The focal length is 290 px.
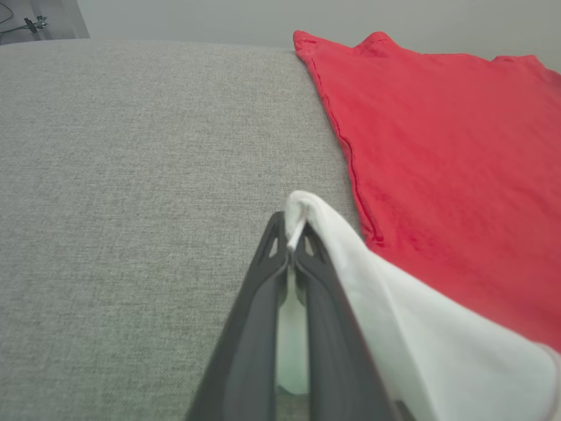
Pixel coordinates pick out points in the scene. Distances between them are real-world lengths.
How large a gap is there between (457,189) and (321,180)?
8.6cm

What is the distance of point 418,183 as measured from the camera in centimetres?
17.8

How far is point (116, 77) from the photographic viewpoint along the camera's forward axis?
23.5cm

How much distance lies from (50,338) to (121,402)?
4.1 cm

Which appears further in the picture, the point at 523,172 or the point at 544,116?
the point at 544,116

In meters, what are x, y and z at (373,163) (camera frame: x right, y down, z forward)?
(0.060, -0.031, 0.182)

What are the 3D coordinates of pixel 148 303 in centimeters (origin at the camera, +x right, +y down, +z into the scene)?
(-5.8, 4.1, 12.6)

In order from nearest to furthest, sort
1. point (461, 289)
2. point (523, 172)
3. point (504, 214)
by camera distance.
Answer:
point (461, 289) → point (504, 214) → point (523, 172)

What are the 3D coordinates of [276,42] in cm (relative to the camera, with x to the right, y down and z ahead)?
(-0.8, -31.1, 51.1)

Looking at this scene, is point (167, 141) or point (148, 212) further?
point (167, 141)

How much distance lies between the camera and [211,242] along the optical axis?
145 millimetres

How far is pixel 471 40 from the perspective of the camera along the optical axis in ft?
1.636

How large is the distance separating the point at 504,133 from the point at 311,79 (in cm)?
16.5

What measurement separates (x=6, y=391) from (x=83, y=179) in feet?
0.348

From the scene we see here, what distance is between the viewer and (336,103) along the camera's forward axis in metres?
0.221

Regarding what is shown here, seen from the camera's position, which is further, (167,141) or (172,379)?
(167,141)

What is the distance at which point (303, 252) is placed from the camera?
0.082 meters

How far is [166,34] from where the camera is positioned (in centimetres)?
50.9

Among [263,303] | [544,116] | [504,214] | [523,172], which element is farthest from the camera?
[544,116]

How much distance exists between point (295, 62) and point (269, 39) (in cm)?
28.5

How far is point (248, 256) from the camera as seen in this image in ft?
0.466

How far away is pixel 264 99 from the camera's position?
22.5cm

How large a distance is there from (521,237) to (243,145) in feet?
0.570
